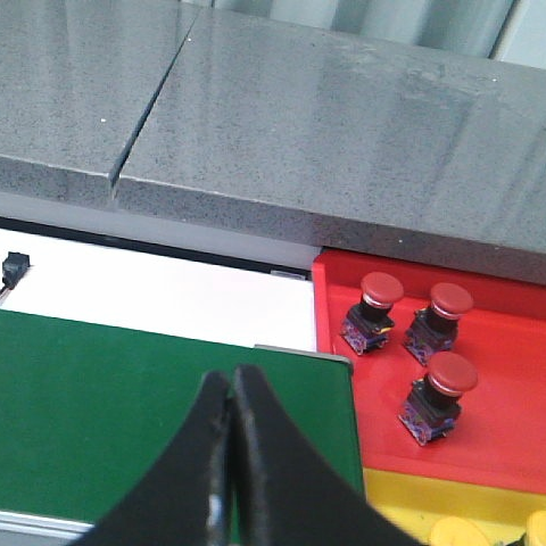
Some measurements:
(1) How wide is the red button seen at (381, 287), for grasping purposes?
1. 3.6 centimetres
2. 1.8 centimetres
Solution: 1. 3.6 centimetres
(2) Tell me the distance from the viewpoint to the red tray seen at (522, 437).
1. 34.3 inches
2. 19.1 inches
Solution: 2. 19.1 inches
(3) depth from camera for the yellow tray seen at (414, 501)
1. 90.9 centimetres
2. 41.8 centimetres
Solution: 2. 41.8 centimetres
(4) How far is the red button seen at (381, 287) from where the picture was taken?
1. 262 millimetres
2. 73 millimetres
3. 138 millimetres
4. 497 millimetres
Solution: 4. 497 millimetres
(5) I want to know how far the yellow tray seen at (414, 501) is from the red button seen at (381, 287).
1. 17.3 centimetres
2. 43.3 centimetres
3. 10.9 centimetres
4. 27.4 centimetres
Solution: 1. 17.3 centimetres
